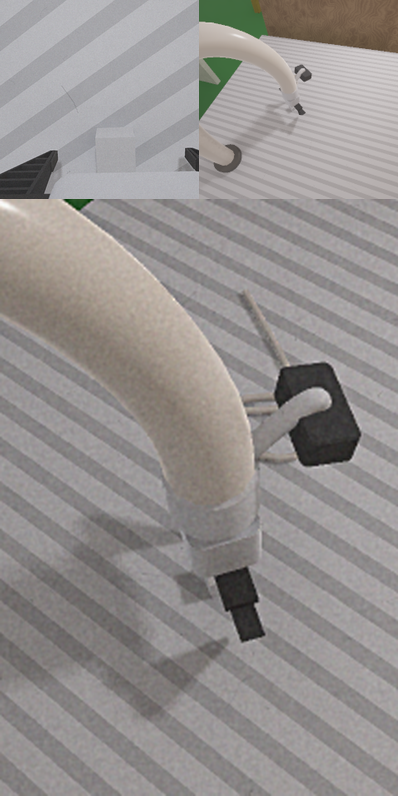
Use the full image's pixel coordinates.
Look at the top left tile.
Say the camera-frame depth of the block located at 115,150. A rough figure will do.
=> 134 mm
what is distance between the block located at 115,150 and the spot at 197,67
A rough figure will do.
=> 74 mm
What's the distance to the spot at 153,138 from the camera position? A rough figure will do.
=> 150 mm
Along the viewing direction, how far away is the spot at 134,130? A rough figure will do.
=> 150 mm
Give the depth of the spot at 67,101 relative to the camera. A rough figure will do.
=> 148 mm
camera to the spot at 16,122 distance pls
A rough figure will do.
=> 152 mm
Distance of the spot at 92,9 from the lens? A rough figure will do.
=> 134 mm
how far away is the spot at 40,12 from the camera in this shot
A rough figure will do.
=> 136 mm
